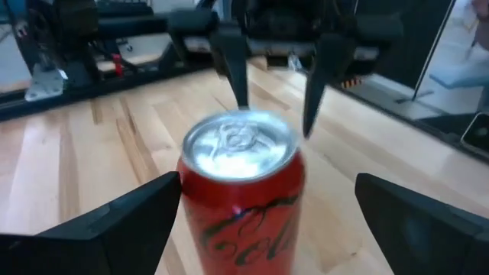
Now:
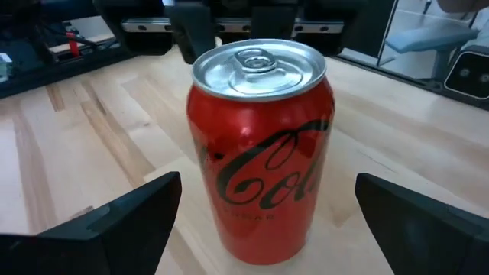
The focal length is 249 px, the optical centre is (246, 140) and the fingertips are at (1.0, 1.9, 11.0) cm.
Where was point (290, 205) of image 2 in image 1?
[263, 263]
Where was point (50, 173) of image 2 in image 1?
[81, 181]
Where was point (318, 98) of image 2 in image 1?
[287, 176]
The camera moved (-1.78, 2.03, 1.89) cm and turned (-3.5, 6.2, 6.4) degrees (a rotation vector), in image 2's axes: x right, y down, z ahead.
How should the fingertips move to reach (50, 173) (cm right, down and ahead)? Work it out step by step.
In image 1: (81, 181)
Lens distortion: small, but the parallax is too slight for a reliable depth
Depth ≈ 23.4 cm
Right of the camera ≈ -18.8 cm
Down from the camera ≈ 3.2 cm
From the fingertips = (right, down, depth) − fingertips = (-18.8, 3.2, 23.4) − (1.0, 1.9, 11.0) = (-19.8, 1.3, 12.4) cm
Between the fingers? no
